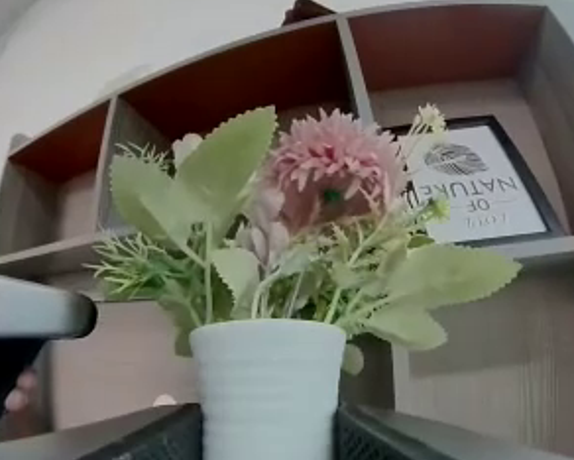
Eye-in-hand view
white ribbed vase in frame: yes
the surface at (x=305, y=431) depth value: 91 mm
